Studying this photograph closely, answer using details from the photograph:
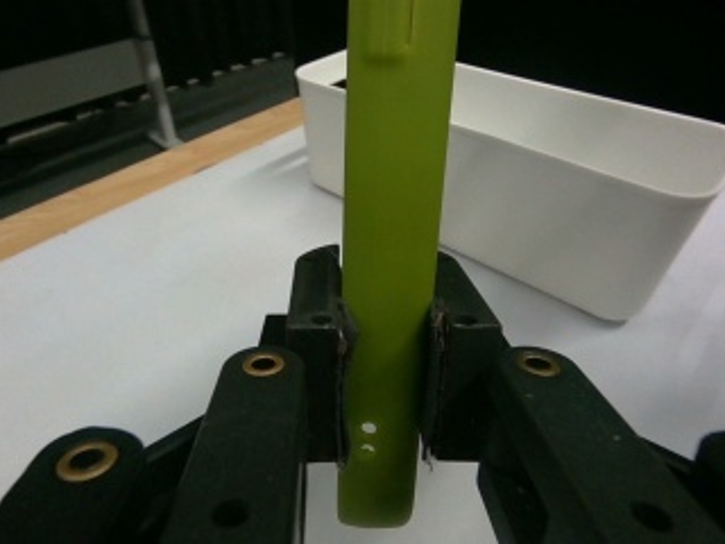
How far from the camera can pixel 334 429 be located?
0.084 meters

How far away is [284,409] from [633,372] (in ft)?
0.882

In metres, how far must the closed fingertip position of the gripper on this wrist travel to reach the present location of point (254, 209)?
0.299

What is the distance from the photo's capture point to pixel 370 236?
0.271 ft

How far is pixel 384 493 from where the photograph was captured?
0.098 meters

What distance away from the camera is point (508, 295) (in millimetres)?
322

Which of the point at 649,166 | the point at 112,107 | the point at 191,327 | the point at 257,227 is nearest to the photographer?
the point at 191,327

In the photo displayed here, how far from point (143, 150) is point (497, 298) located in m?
1.830

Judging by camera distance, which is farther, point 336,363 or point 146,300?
point 146,300

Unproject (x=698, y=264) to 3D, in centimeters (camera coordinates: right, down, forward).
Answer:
(22.8, -0.5, 35.0)

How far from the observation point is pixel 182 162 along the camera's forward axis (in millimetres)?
496

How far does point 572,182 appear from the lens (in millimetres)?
265

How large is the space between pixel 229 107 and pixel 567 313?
6.941 feet

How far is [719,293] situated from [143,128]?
2.095 metres

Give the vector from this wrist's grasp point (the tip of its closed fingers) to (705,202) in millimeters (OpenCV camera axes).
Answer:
(159, -40, 127)

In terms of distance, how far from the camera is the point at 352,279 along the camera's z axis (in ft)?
0.284

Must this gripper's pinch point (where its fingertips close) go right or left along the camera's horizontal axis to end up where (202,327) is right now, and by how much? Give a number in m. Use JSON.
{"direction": "left", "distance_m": 0.099}

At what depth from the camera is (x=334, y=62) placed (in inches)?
15.68

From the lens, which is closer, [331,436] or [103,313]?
[331,436]

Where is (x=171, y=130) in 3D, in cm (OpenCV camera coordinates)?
(-71.5, -52.8, 178.2)

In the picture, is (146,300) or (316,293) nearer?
(316,293)

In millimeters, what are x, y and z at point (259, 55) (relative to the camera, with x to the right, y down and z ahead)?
(-546, -1139, 2551)

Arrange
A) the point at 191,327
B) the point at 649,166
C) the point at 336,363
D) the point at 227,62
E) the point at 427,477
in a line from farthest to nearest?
the point at 227,62
the point at 649,166
the point at 191,327
the point at 427,477
the point at 336,363

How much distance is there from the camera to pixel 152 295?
0.315m

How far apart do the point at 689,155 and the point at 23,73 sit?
169.2cm

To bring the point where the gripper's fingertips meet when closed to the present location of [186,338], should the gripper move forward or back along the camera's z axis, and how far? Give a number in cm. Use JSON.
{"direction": "forward", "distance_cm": 17.4}

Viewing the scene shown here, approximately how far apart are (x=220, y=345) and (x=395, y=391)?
0.704 ft
